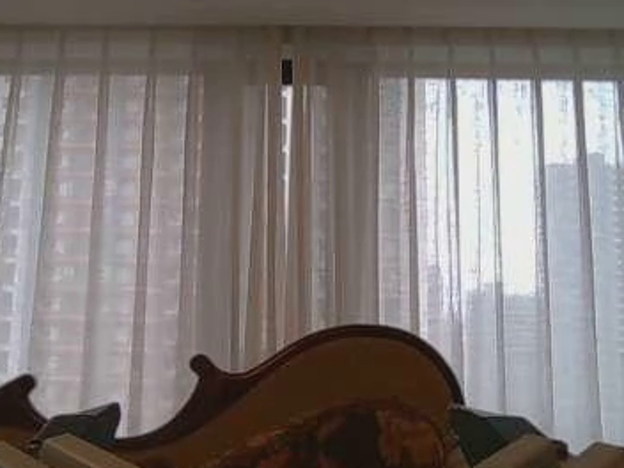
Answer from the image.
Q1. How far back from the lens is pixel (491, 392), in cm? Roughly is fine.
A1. 280 centimetres

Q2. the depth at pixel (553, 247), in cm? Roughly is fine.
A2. 293 centimetres

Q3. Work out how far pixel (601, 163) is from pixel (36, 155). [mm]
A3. 2378 millimetres

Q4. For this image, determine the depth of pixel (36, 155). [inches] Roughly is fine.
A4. 113 inches

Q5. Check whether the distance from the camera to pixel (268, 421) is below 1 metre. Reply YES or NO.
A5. NO

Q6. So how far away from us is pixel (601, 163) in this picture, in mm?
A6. 3010 millimetres

